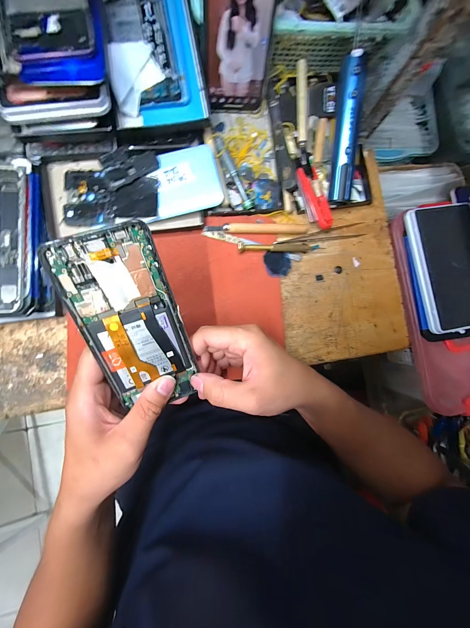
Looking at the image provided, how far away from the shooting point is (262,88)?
0.32 metres

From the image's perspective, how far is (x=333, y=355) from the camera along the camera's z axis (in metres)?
0.34

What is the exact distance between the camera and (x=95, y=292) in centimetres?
19.4

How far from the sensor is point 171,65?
0.29 m

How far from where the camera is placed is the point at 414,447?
292 millimetres

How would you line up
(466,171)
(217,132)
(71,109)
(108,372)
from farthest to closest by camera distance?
(466,171) → (217,132) → (71,109) → (108,372)

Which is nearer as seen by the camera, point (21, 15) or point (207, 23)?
point (21, 15)

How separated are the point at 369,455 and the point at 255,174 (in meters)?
0.36

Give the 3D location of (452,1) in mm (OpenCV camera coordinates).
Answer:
(180, -258, 215)

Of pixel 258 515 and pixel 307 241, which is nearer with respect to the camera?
pixel 258 515

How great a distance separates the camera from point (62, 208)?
30.3 cm

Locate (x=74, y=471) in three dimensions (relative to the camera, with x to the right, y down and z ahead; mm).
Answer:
(-128, 124, 206)

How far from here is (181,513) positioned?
0.28 metres

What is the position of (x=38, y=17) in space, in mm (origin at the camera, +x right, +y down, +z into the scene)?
(-170, -256, 224)

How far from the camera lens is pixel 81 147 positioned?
0.998 ft

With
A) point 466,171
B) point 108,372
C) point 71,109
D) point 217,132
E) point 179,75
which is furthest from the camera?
point 466,171

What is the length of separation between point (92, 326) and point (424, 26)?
39.6cm

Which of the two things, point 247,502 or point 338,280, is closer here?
point 247,502

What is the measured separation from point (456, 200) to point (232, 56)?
14.56 inches

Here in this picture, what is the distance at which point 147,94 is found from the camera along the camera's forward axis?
0.28 meters

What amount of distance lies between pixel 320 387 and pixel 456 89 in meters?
0.61

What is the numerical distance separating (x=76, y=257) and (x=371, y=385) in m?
0.56

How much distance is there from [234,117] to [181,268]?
21.4 cm
